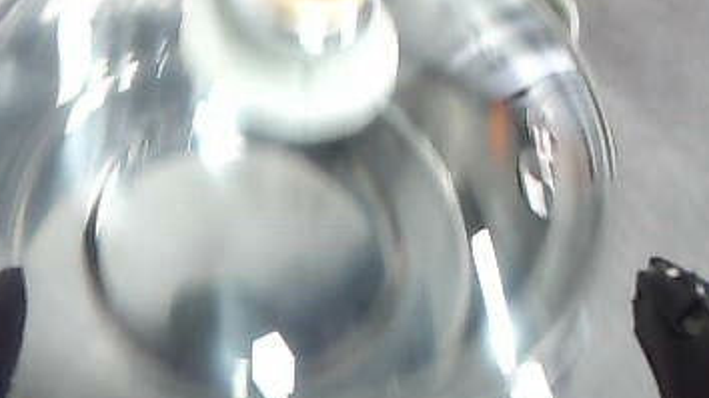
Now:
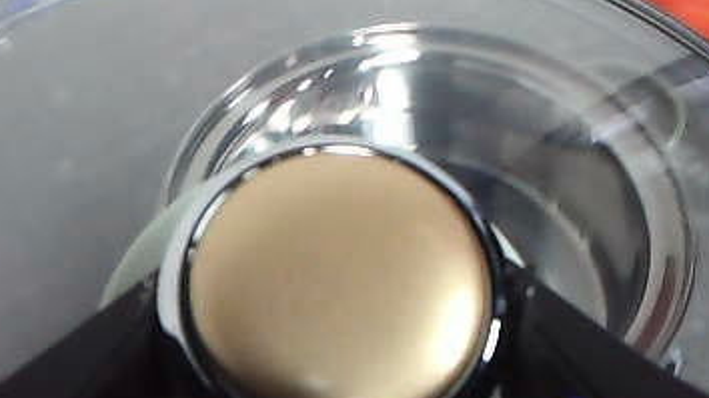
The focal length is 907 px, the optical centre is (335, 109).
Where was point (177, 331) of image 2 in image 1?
moved
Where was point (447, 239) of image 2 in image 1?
moved
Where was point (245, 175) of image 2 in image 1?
moved
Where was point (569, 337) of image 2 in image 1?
on the gripper
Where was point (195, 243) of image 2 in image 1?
moved
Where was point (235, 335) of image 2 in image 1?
moved
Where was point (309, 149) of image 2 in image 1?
moved
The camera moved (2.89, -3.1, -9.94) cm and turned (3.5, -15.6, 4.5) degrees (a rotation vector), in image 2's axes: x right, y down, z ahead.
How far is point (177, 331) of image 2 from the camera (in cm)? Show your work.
In image 1: it moved, so can't triangulate
Depth by eye ≈ 10.7 cm
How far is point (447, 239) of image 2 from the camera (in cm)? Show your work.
In image 1: it moved, so can't triangulate
Depth by eye ≈ 11.1 cm
